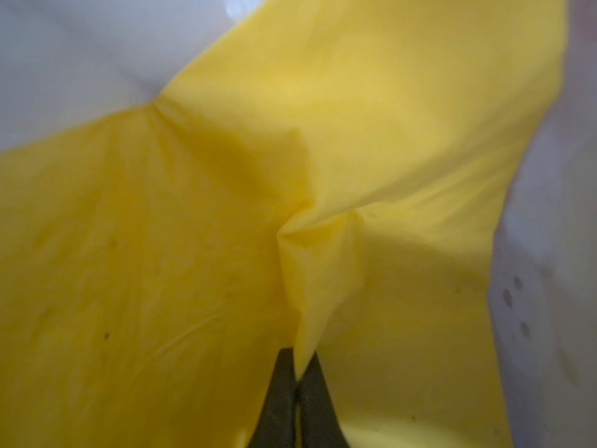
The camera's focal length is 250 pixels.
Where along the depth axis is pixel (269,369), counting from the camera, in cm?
13.5 cm or so.
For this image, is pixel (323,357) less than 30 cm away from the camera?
Yes.
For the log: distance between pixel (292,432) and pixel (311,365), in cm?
My estimate is 2.0 cm.
